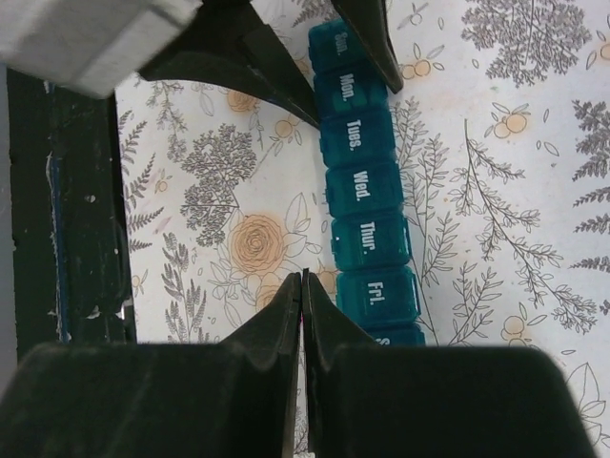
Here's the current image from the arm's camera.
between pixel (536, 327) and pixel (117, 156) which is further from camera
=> pixel (117, 156)
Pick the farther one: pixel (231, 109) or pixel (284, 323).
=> pixel (231, 109)
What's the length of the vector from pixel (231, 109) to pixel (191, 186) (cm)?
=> approximately 6.1cm
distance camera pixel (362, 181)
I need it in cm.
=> approximately 19.8cm
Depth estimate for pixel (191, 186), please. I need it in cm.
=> approximately 26.6cm
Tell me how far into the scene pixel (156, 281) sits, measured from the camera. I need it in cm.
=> approximately 26.9cm
